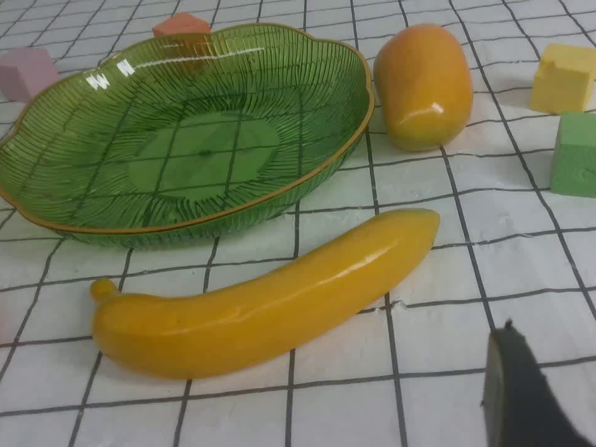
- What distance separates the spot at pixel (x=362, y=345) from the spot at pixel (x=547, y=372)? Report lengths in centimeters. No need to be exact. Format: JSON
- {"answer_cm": 8}
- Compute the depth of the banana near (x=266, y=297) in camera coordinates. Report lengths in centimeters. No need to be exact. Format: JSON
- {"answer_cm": 25}
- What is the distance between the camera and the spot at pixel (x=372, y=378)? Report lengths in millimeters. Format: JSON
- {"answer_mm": 248}
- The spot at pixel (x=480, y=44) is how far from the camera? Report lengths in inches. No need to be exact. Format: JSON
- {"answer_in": 18}
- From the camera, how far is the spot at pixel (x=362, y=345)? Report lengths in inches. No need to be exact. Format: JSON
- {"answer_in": 10}
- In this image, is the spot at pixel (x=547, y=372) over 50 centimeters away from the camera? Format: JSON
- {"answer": false}
